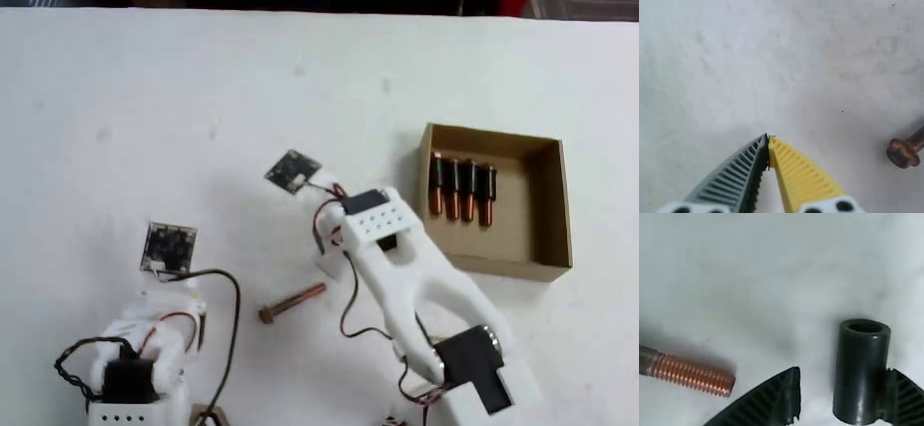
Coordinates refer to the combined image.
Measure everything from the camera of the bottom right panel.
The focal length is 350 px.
Prompt: What's the span of the smooth black cylindrical sleeve located at 860,370 along its longest direction in cm? Number only.
Response: 4

Prompt: how wide is the smooth black cylindrical sleeve located at 860,370, more than 4 cm? Write 1 for yes and 0 for no.
Response: 0

